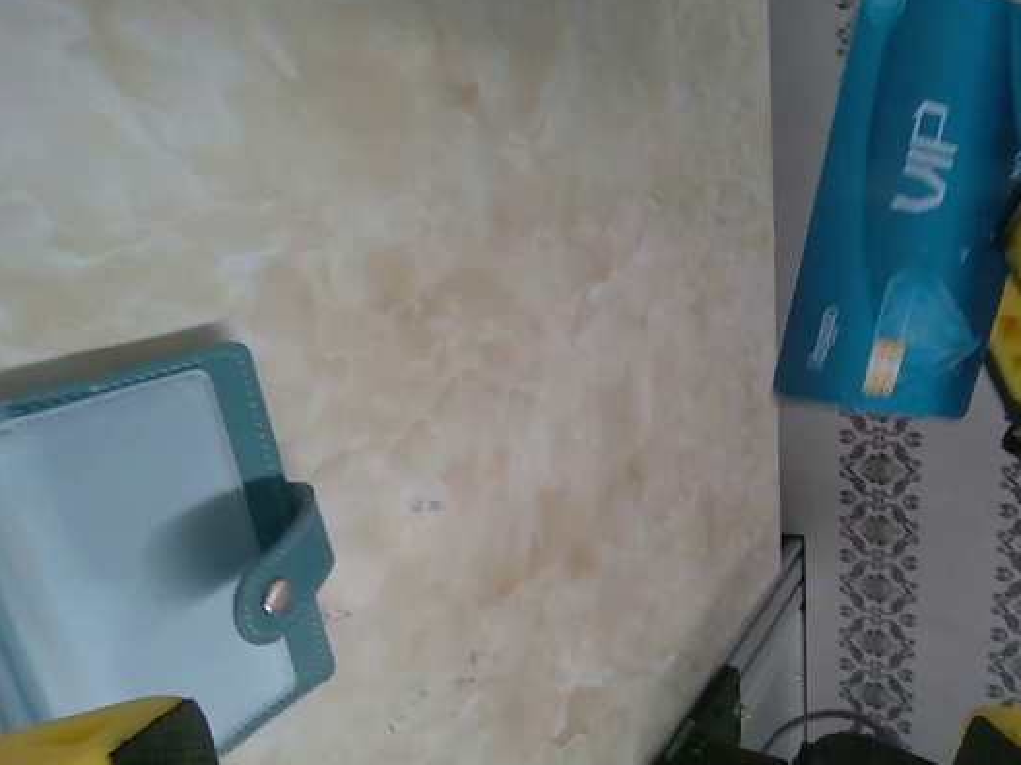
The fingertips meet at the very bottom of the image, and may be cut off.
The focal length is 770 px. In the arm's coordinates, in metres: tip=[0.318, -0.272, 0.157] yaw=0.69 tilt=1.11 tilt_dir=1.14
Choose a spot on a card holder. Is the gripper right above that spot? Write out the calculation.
Card holder: at (148, 560)
Spot straight below the gripper: (37, 606)
Offset right in the image ~ 0.025 m
Offset up in the image ~ 0.007 m
Image right, in the arm's axes = (cos(yaw), sin(yaw)) = (cos(0.69), sin(0.69)) = (0.771, 0.637)
Image up, in the arm's axes = (-sin(yaw), cos(yaw)) = (-0.637, 0.771)
Move = offset right * image right + offset up * image up = 0.025 * (0.771, 0.637) + 0.007 * (-0.637, 0.771) = (0.015, 0.021) m
New position = tip + move = (0.318, -0.272) + (0.015, 0.021) = (0.333, -0.251) m
Length of the move = sqrt(0.015**2 + 0.021**2) = 0.026 m
Lined up (within 0.02 m)? 0.026 >= 0.02, so no
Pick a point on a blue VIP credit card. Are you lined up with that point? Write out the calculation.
Blue VIP credit card: at (955, 70)
Spot straight below the gripper: (37, 606)
Offset right in the image ~ 0.090 m
Offset up in the image ~ 0.109 m
Image right, in the arm's axes = (cos(yaw), sin(yaw)) = (cos(0.69), sin(0.69)) = (0.771, 0.637)
Image up, in the arm's axes = (-sin(yaw), cos(yaw)) = (-0.637, 0.771)
Move = offset right * image right + offset up * image up = 0.090 * (0.771, 0.637) + 0.109 * (-0.637, 0.771) = (0.000, 0.141) m
New position = tip + move = (0.318, -0.272) + (0.000, 0.141) = (0.318, -0.131) m
Length of the move = sqrt(0.000**2 + 0.141**2) = 0.141 m
Lined up (within 0.02 m)? 0.141 >= 0.02, so no
